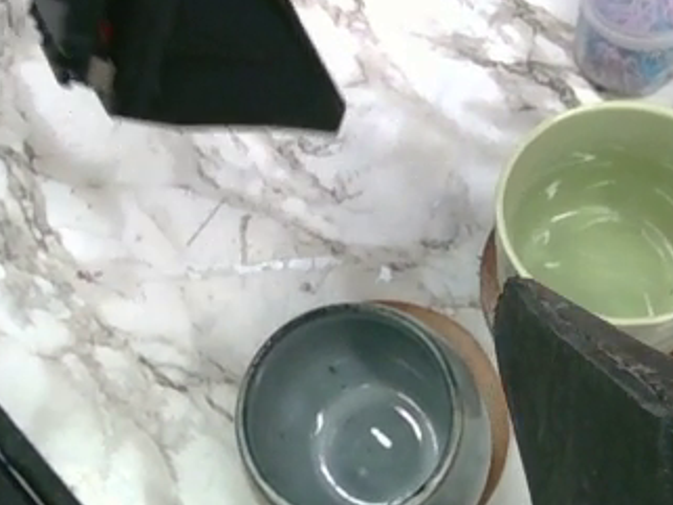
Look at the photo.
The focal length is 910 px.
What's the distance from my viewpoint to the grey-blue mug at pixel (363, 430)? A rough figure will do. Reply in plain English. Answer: The range from the camera to the grey-blue mug at pixel (363, 430) is 375 millimeters.
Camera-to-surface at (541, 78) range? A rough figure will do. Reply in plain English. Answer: The estimated depth of the surface at (541, 78) from the camera is 463 millimeters.
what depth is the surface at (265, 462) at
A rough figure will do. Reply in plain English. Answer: The depth of the surface at (265, 462) is 348 millimeters.
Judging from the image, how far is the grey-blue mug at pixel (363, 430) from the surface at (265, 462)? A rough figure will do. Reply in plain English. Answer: The actual distance between the grey-blue mug at pixel (363, 430) and the surface at (265, 462) is close to 47 millimeters.
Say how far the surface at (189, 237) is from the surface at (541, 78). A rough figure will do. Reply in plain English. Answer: Going straight from the surface at (189, 237) to the surface at (541, 78) covers 196 millimeters.
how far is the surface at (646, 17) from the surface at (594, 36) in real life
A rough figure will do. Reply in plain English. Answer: The 3D distance between the surface at (594, 36) and the surface at (646, 17) comes to 24 millimeters.
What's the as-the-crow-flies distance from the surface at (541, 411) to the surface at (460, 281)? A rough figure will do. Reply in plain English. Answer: The actual distance between the surface at (541, 411) and the surface at (460, 281) is close to 306 millimeters.
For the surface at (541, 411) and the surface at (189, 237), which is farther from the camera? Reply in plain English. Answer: Comparing the surface at (189, 237) and the surface at (541, 411), the more distant object is the surface at (189, 237).
